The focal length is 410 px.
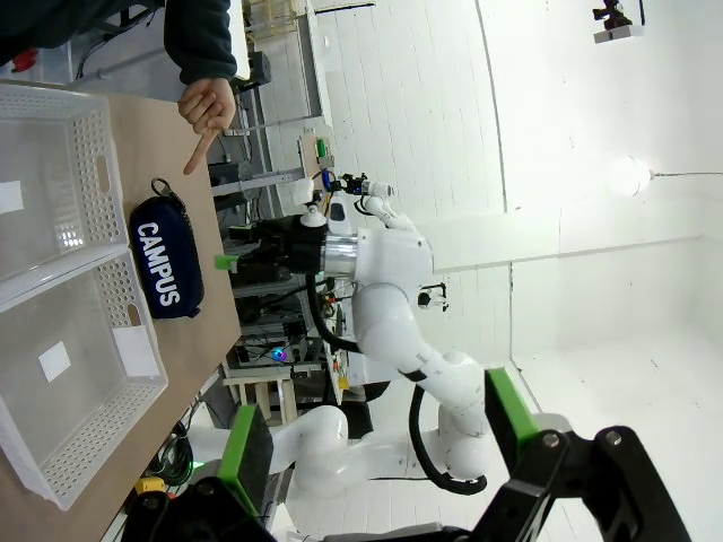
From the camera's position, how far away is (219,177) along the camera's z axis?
2288 mm

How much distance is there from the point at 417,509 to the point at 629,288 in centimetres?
364.4

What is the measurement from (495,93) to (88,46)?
12.206 feet

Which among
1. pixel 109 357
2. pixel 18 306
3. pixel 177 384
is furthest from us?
pixel 177 384

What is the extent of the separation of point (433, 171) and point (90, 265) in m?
4.11

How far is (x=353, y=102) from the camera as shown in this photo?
4036 mm

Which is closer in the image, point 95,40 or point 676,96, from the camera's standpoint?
point 95,40

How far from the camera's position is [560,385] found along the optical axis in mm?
4046

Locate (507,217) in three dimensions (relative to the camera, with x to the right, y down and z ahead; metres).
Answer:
(1.589, -0.658, 4.278)

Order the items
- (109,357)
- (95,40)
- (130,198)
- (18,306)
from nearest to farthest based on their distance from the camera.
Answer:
(18,306) < (109,357) < (130,198) < (95,40)

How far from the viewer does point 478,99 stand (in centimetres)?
388.4

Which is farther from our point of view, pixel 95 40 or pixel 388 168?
pixel 388 168

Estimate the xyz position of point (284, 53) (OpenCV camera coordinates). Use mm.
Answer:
(-821, -2337, 3796)

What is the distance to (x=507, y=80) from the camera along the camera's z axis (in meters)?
3.76

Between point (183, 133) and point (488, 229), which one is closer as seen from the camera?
point (183, 133)

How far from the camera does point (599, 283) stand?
4.35m

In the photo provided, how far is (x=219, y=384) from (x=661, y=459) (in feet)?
11.86

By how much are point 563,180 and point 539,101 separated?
35.40 inches

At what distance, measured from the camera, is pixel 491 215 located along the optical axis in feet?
14.08

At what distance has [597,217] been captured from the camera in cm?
410.6

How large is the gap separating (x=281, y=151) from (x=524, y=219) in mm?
2728

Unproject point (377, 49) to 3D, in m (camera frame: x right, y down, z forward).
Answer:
(0.157, -2.367, 3.804)

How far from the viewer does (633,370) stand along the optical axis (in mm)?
3836
